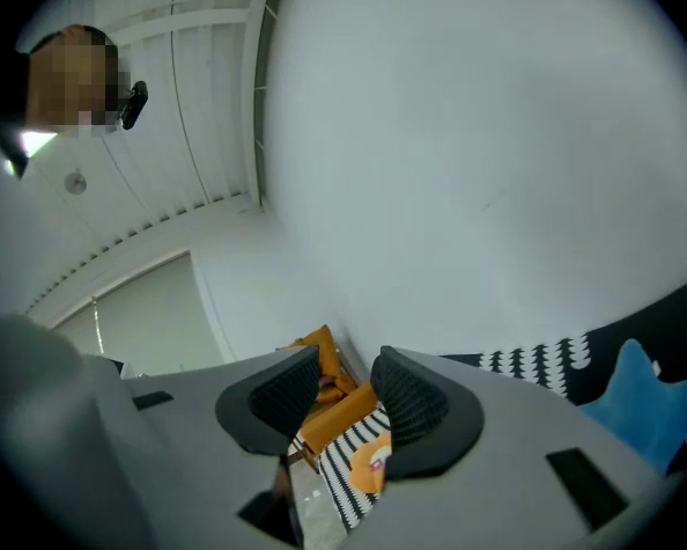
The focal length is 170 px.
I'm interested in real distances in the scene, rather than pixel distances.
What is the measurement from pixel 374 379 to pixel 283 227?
1.662m

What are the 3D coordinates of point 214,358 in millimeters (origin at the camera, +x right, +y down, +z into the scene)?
(-1292, 842, 1467)

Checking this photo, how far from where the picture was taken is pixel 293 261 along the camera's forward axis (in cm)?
193.0

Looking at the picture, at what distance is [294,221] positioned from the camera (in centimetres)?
146.2

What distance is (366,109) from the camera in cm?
42.3

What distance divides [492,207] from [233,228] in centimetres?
232.2

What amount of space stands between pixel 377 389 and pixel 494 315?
882 mm

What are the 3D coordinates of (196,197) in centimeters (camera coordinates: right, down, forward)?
(-172.9, -87.2, 160.1)

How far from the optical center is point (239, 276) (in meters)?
1.710

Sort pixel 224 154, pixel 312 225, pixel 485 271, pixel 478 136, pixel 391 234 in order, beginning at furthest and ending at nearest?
1. pixel 224 154
2. pixel 312 225
3. pixel 391 234
4. pixel 485 271
5. pixel 478 136

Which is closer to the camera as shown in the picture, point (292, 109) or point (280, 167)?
point (292, 109)

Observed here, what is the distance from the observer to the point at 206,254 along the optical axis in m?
1.675

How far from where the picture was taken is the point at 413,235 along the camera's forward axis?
50.3 centimetres

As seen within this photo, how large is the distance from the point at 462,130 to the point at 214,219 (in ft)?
8.038

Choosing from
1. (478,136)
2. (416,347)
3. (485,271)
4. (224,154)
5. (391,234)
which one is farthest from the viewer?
(224,154)

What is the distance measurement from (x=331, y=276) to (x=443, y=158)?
3.306ft

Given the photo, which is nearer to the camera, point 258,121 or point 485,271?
point 485,271

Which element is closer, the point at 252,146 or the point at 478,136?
the point at 478,136

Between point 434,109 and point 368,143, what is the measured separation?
0.824ft

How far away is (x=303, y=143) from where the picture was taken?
2.709 feet

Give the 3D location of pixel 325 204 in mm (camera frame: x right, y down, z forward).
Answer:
(-99, -377, 894)

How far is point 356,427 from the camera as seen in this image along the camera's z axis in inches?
32.48

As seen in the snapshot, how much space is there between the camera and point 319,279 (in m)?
1.491
